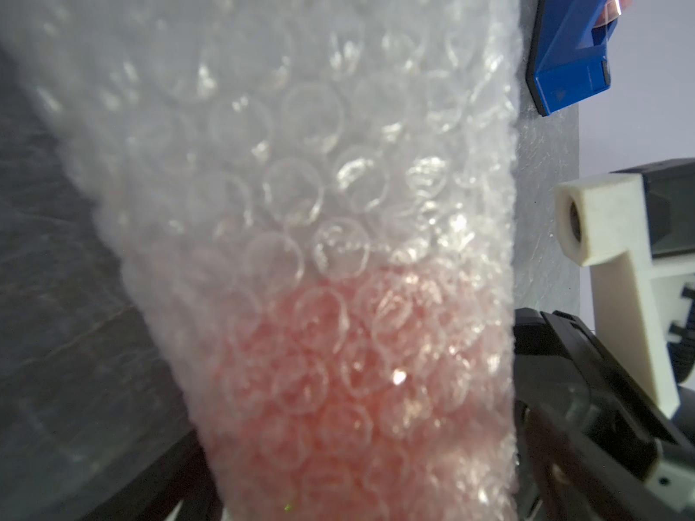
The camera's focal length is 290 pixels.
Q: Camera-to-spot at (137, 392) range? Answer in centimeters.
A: 10
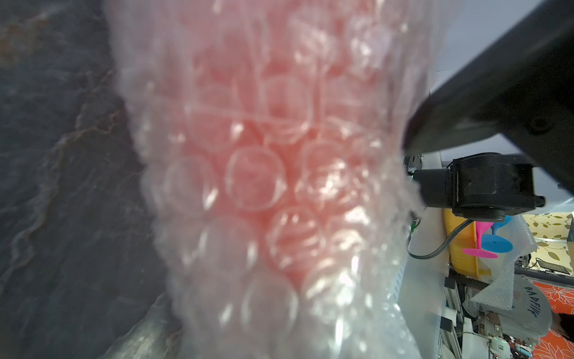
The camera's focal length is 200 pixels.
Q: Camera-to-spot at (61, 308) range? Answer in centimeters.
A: 8
